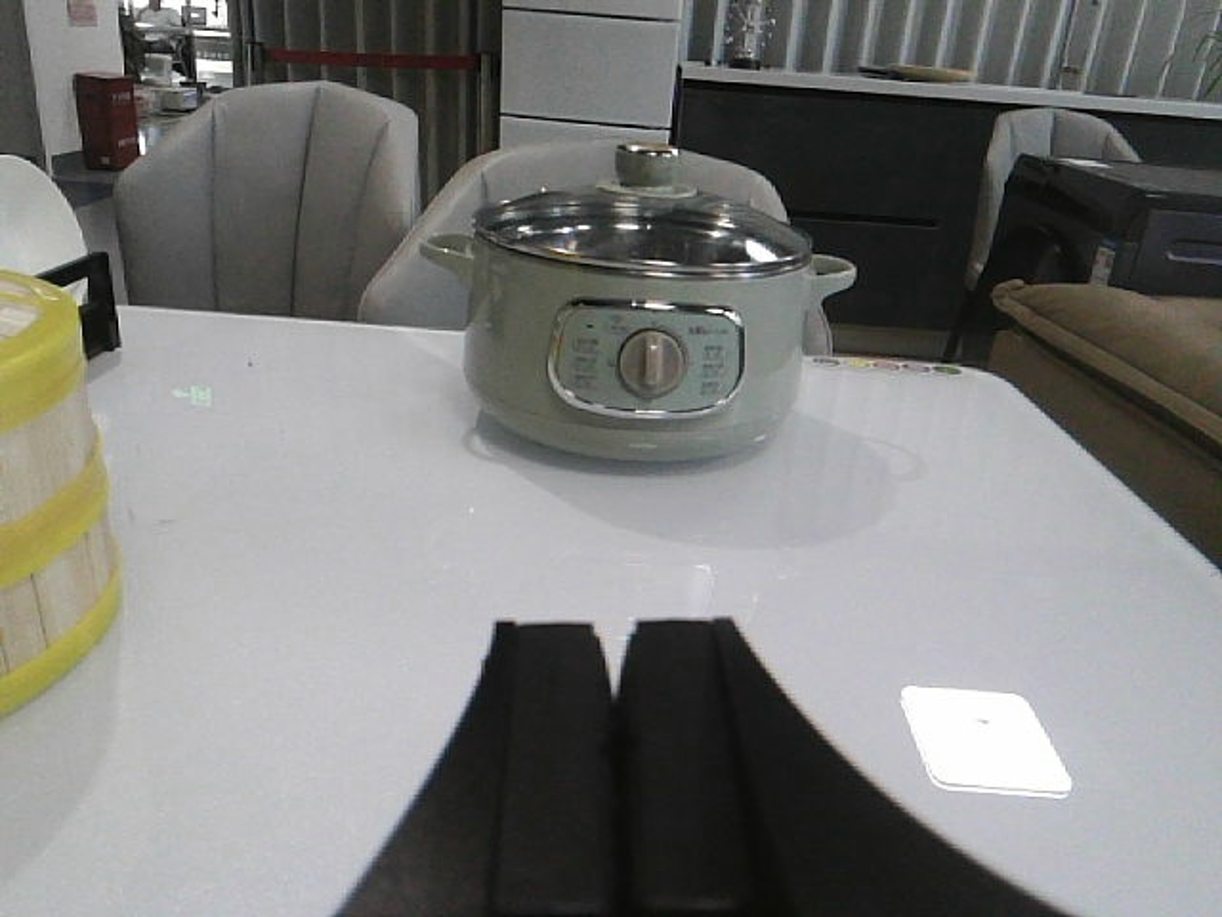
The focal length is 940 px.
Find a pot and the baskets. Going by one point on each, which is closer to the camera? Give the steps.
Pot: pixel (642, 325), depth ≈ 56.0 cm
Baskets: pixel (48, 497), depth ≈ 38.0 cm
Compare the depths: 38.0 < 56.0
Answer: baskets
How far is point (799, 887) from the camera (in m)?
0.07
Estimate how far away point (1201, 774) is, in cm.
39.3
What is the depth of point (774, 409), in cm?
62.6
